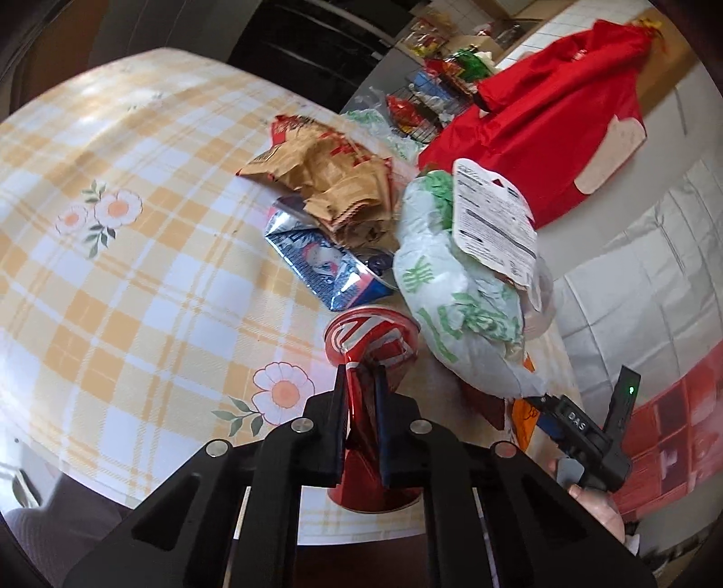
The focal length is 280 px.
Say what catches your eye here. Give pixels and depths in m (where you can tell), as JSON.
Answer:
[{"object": "blue foil wrapper", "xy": [321, 267], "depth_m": 0.210}, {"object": "white-and-green plastic bag", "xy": [452, 299], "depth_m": 0.165}, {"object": "crushed red soda can", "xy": [371, 335], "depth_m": 0.119}, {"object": "red apron", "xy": [542, 122], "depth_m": 0.404}, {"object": "checked table", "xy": [113, 294]}, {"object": "crumpled brown wrapper", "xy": [335, 181]}]

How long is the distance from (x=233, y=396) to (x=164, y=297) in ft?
0.227

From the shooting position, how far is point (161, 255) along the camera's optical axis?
0.461 ft

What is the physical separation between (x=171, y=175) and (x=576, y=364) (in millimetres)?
1110

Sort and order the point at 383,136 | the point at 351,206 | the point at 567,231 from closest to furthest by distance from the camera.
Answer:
the point at 351,206 < the point at 567,231 < the point at 383,136

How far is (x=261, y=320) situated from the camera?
0.543ft

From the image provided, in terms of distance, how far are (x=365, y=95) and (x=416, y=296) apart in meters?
1.474

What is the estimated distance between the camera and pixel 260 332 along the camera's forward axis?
0.527ft

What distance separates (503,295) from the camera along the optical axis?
0.613ft

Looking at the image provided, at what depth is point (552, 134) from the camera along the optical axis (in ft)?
1.357

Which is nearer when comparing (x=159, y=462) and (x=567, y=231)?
(x=159, y=462)

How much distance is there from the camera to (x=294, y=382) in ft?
0.517

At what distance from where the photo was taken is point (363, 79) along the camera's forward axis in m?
1.380

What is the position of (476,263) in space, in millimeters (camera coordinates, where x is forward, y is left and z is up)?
(180, -81, 26)

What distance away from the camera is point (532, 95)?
38.0cm

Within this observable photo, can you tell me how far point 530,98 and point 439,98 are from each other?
2.641 feet

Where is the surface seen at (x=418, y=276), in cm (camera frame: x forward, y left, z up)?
(18.2, -3.9, 1.6)
